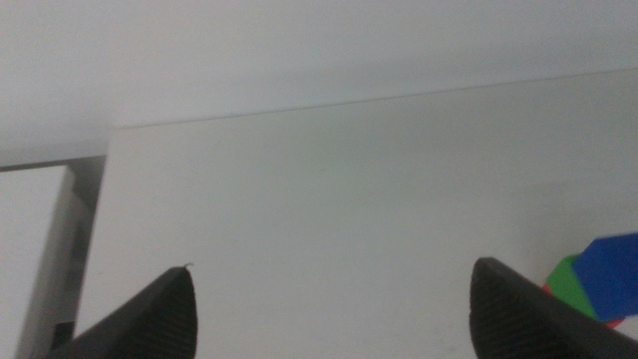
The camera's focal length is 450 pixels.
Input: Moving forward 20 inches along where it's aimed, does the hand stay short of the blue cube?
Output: nope
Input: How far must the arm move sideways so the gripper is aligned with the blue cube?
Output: right 8.6 inches
